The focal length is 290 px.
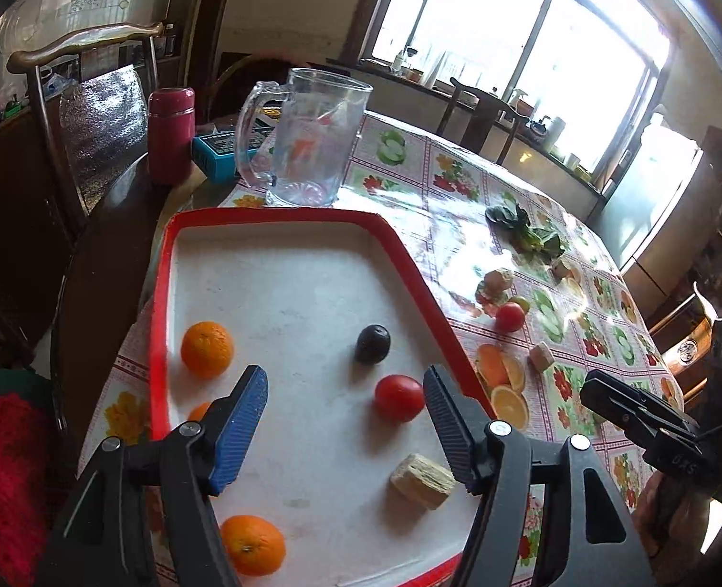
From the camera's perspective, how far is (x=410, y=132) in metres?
0.462

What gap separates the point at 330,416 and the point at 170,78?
153.2 cm

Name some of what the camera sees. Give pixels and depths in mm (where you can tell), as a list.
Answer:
- red flask (170, 133): 273 mm
- red-rimmed tray (161, 286): 165 mm
- red tomato (399, 398): 173 mm
- dark plum (372, 344): 199 mm
- glass jug (311, 140)
- tan block (422, 481): 140 mm

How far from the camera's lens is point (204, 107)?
4.291 feet

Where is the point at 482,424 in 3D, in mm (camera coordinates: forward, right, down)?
(78, 37, 40)

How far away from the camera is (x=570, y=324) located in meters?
0.347

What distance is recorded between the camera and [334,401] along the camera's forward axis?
0.183 metres

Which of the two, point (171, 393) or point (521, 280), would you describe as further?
point (521, 280)

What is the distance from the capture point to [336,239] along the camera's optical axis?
28.3 centimetres

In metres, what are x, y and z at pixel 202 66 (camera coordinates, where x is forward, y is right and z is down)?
(1.076, -0.848, -1.261)

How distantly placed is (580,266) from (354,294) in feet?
1.653

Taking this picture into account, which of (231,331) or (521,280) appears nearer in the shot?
(231,331)

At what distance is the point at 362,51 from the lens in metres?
1.206

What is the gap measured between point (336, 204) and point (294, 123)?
0.126 meters

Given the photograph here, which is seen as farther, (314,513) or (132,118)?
(132,118)

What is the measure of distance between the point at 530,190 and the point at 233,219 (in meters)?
0.602

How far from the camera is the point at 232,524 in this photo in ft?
0.322

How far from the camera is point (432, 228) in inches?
14.58
